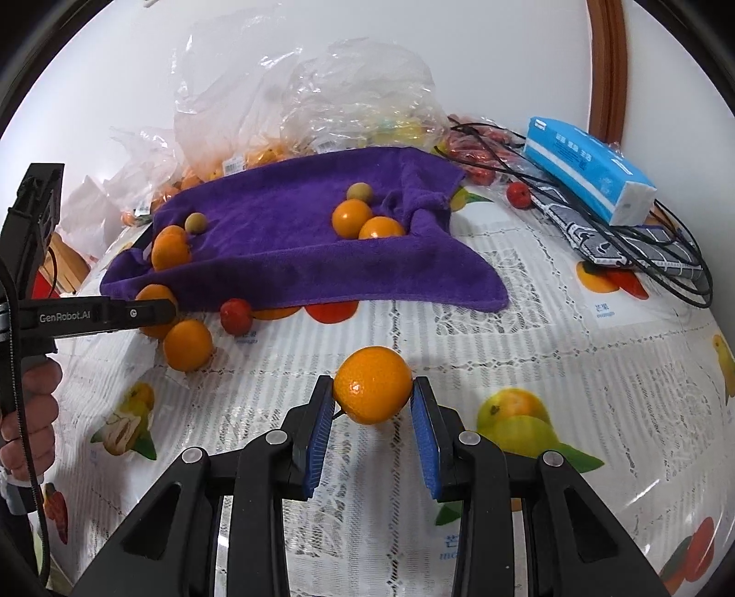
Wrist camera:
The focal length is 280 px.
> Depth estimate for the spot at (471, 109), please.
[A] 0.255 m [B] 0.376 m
B
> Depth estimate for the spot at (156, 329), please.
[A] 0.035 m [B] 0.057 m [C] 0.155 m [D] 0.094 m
C
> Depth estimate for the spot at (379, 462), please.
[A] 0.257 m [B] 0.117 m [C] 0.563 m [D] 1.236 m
B
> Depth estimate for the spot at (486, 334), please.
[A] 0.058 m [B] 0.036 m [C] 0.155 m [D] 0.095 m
C
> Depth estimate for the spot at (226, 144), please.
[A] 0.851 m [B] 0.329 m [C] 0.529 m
B
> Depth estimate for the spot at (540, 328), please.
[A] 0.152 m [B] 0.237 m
A
